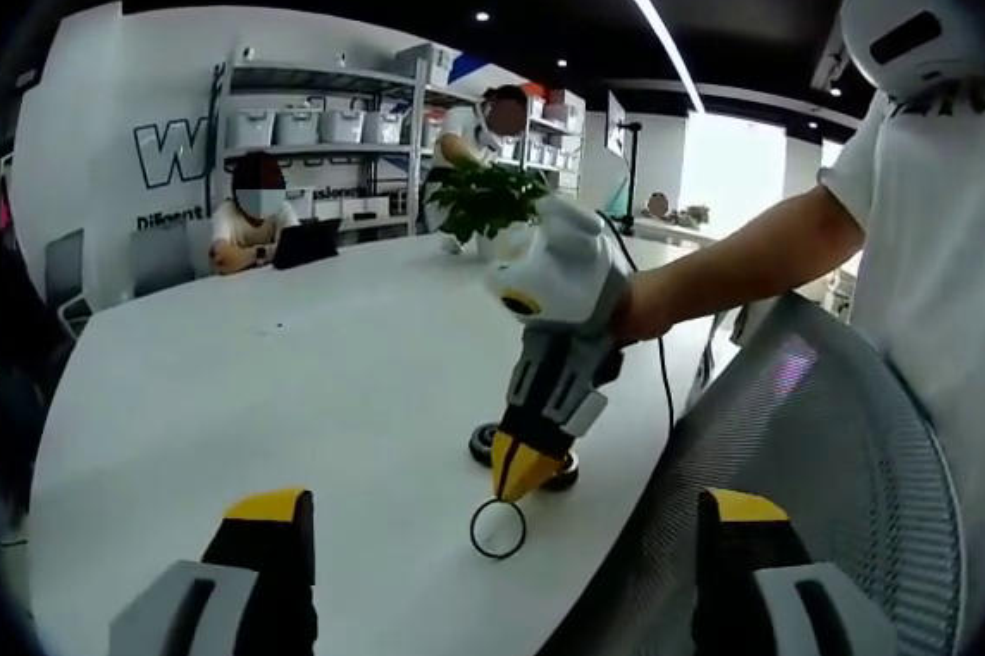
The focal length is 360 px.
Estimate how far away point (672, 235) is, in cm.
342.3
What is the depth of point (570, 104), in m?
4.36
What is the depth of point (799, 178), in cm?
397.8
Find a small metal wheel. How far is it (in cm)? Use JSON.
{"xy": [481, 439], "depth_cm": 31.0}
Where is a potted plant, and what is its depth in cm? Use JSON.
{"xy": [484, 198], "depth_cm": 92.5}
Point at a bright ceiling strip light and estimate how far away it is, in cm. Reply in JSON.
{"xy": [669, 43], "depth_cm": 245.5}
